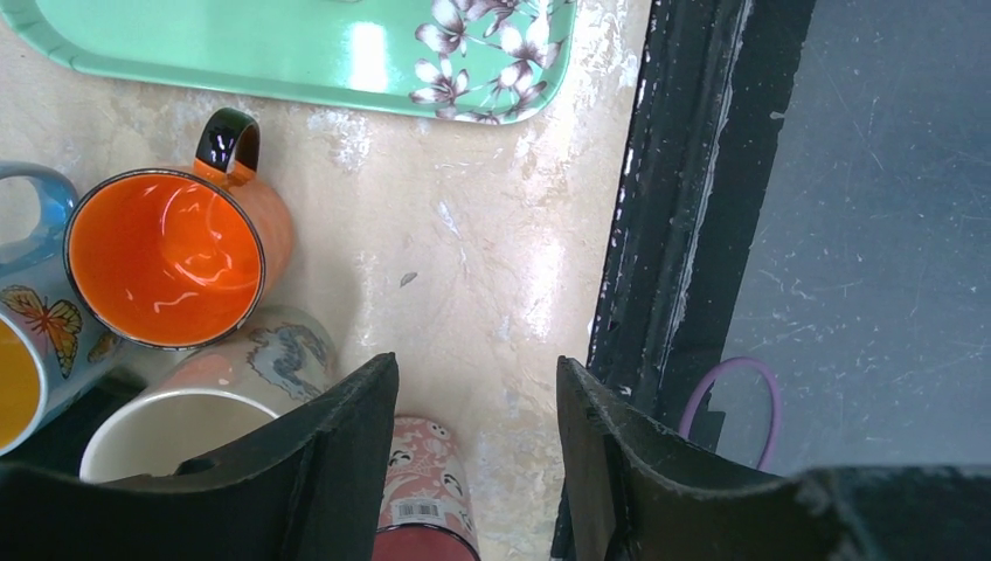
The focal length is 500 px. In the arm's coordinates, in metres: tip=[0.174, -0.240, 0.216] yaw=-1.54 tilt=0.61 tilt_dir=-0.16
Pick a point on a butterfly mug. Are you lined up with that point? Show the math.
Butterfly mug: pixel (29, 316)
Going straight down, the gripper lands at: (448, 248)
Gap right in the image ≈ -0.184 m
Gap up in the image ≈ -0.006 m
Image right, in the arm's axes = (cos(yaw), sin(yaw)) = (cos(-1.54), sin(-1.54)) = (0.031, -1.000)
Image up, in the arm's axes = (-sin(yaw), cos(yaw)) = (1.000, 0.031)
Move = gap right · image right + gap up · image up = -0.184 · (0.031, -1.000) + (-0.006) · (1.000, 0.031) = (-0.012, 0.184) m
Goal = tip + move = (0.174, -0.240) + (-0.012, 0.184) = (0.162, -0.056) m
Distance to move = √((-0.012)² + 0.184²) = 0.184 m
Lined up (within 0.02 m)? 0.184 ≥ 0.02, so no
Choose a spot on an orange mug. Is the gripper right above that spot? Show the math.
Orange mug: pixel (164, 260)
Going straight down, the gripper lands at: (448, 248)
Gap right in the image ≈ -0.168 m
Gap up in the image ≈ 0.001 m
Image right, in the arm's axes = (cos(yaw), sin(yaw)) = (cos(-1.54), sin(-1.54)) = (0.031, -1.000)
Image up, in the arm's axes = (-sin(yaw), cos(yaw)) = (1.000, 0.031)
Move = gap right · image right + gap up · image up = -0.168 · (0.031, -1.000) + 0.001 · (1.000, 0.031) = (-0.004, 0.168) m
Goal = tip + move = (0.174, -0.240) + (-0.004, 0.168) = (0.170, -0.072) m
Distance to move = √((-0.004)² + 0.168²) = 0.168 m
Lined up (within 0.02 m)? 0.168 ≥ 0.02, so no
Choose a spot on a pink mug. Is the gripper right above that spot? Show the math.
Pink mug: pixel (427, 485)
Going straight down, the gripper lands at: (448, 248)
Gap right in the image ≈ -0.018 m
Gap up in the image ≈ -0.128 m
Image right, in the arm's axes = (cos(yaw), sin(yaw)) = (cos(-1.54), sin(-1.54)) = (0.031, -1.000)
Image up, in the arm's axes = (-sin(yaw), cos(yaw)) = (1.000, 0.031)
Move = gap right · image right + gap up · image up = -0.018 · (0.031, -1.000) + (-0.128) · (1.000, 0.031) = (-0.129, 0.014) m
Goal = tip + move = (0.174, -0.240) + (-0.129, 0.014) = (0.045, -0.226) m
Distance to move = √((-0.129)² + 0.014²) = 0.130 m
Lined up (within 0.02 m)? 0.130 ≥ 0.02, so no
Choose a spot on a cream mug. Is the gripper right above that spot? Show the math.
Cream mug: pixel (175, 434)
Going straight down, the gripper lands at: (448, 248)
Gap right in the image ≈ -0.138 m
Gap up in the image ≈ -0.071 m
Image right, in the arm's axes = (cos(yaw), sin(yaw)) = (cos(-1.54), sin(-1.54)) = (0.031, -1.000)
Image up, in the arm's axes = (-sin(yaw), cos(yaw)) = (1.000, 0.031)
Move = gap right · image right + gap up · image up = -0.138 · (0.031, -1.000) + (-0.071) · (1.000, 0.031) = (-0.075, 0.136) m
Goal = tip + move = (0.174, -0.240) + (-0.075, 0.136) = (0.099, -0.104) m
Distance to move = √((-0.075)² + 0.136²) = 0.155 m
Lined up (within 0.02 m)? 0.155 ≥ 0.02, so no
